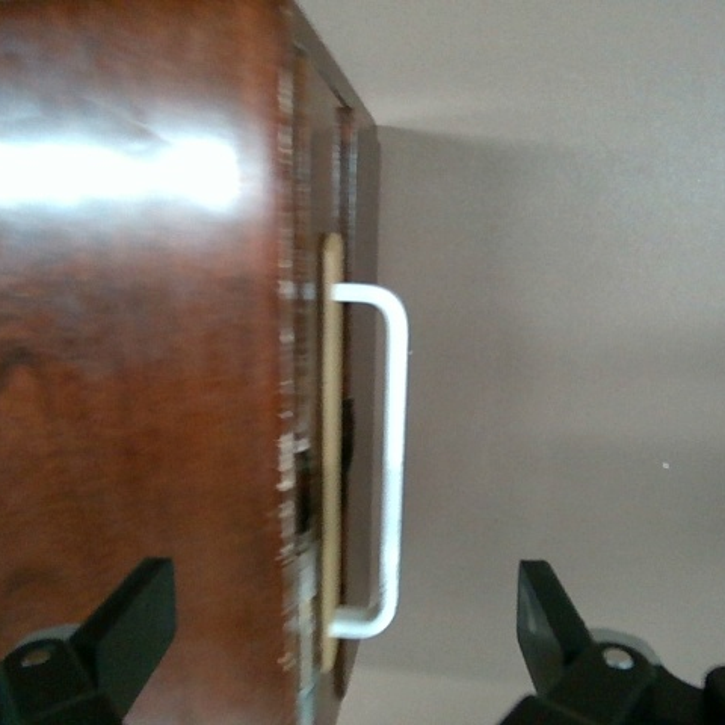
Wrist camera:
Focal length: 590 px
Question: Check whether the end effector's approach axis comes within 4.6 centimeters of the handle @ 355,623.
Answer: no

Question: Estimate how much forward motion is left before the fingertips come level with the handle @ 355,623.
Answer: about 10.8 centimeters

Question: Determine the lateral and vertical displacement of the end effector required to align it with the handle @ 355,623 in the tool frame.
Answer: left 0.3 centimeters, then down 6.9 centimeters

